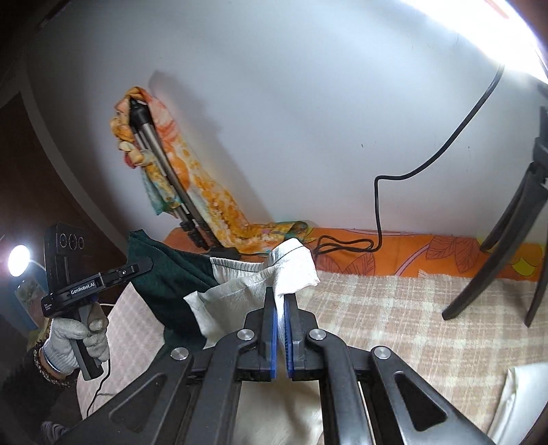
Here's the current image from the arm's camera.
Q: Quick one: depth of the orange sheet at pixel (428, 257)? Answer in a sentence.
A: The orange sheet at pixel (428, 257) sits about 8.3 inches away.
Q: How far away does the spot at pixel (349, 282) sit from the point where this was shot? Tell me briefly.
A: Estimated at 9.3 inches.
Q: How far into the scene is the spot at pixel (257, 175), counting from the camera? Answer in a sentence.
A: It's about 11.9 inches away.
